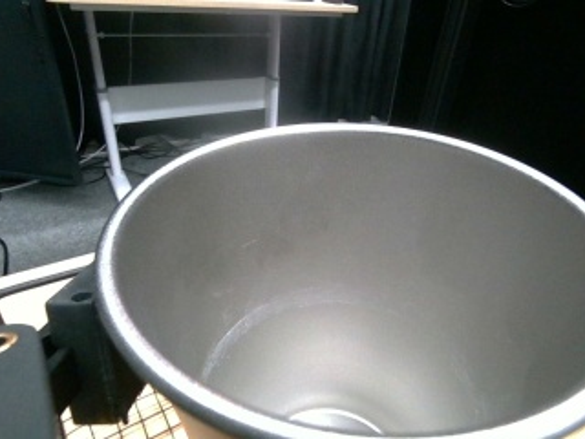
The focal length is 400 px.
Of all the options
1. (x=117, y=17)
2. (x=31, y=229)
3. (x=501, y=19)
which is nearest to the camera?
(x=501, y=19)

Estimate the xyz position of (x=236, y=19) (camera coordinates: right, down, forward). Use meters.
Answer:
(-0.246, -0.888, 1.760)

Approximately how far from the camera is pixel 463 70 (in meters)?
1.30

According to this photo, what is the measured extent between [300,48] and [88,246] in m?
1.43

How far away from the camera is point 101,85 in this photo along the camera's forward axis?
1.46m

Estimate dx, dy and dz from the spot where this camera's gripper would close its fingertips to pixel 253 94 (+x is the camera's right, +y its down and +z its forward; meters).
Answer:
(-0.192, -0.585, 1.721)

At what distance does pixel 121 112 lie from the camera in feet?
5.14

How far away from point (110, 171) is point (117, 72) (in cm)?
41.9

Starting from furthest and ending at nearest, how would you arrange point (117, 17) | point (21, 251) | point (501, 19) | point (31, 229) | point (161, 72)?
point (161, 72) → point (117, 17) → point (31, 229) → point (21, 251) → point (501, 19)

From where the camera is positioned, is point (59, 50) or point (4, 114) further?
point (59, 50)

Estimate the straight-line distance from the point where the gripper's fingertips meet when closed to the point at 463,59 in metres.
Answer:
1.40

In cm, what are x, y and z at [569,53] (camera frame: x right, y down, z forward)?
(71.9, -42.9, 100.8)

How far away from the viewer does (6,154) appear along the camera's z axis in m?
1.43

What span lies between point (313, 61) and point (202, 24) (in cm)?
66.3

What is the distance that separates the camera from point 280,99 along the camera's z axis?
7.199 ft

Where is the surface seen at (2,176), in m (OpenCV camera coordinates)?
(-1.192, -0.177, 1.645)

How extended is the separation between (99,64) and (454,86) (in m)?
1.23

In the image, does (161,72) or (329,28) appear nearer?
(161,72)

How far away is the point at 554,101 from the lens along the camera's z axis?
106.4 centimetres

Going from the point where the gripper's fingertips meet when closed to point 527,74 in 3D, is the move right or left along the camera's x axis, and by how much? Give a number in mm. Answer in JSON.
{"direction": "right", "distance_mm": 661}

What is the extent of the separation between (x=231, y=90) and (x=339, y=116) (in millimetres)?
838

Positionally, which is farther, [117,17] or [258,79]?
[258,79]

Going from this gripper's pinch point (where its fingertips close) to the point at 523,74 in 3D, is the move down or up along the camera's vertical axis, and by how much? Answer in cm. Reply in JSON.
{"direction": "up", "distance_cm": 42.7}

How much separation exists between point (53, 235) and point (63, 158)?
0.881ft

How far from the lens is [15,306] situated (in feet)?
1.02

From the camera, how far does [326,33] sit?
2.09m

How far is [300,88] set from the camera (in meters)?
2.21
